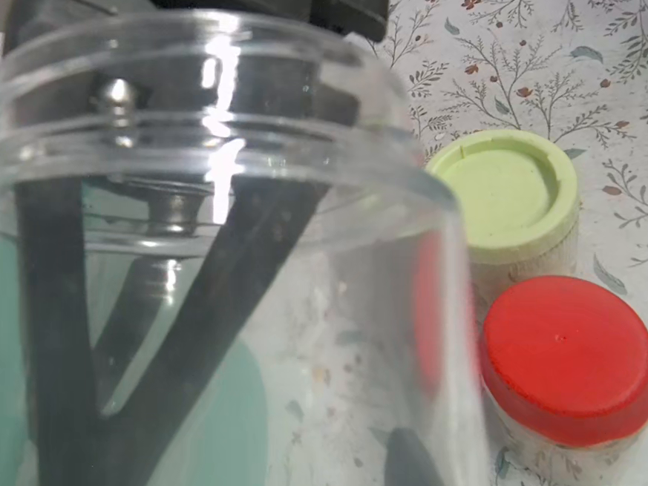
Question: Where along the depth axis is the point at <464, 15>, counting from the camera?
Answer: 23.3 in.

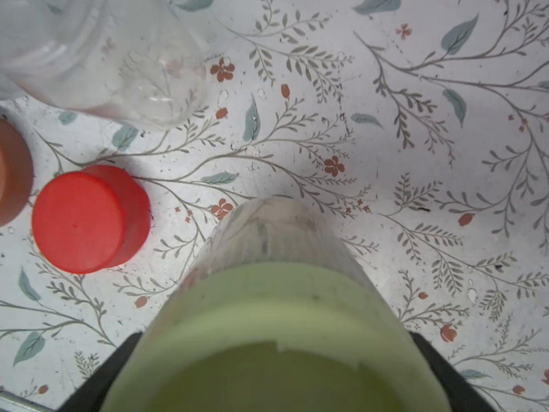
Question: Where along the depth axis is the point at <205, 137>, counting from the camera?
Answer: 8.6 in.

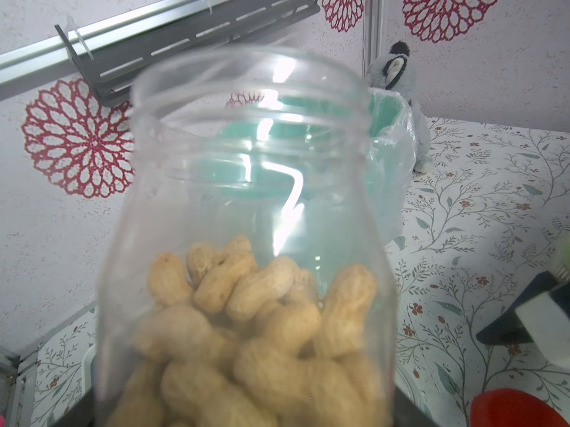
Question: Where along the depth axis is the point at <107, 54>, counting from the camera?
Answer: 13.6 in.

